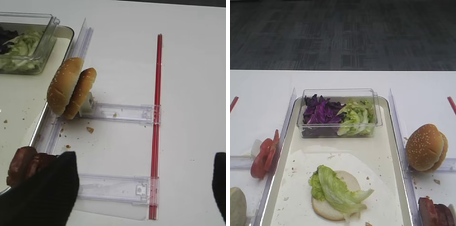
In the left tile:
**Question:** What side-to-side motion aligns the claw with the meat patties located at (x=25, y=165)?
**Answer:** Roughly 141 millimetres left for the meat patties located at (x=25, y=165).

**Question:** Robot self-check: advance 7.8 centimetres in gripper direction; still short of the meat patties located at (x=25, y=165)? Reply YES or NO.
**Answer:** YES

